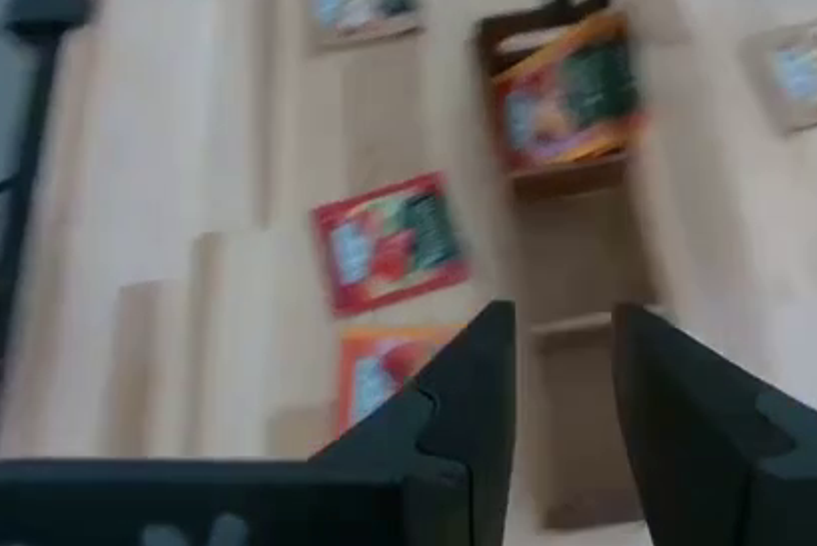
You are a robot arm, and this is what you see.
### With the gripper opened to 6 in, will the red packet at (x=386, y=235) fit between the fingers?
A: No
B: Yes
B

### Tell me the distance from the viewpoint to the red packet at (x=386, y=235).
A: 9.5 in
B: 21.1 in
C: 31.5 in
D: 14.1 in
D

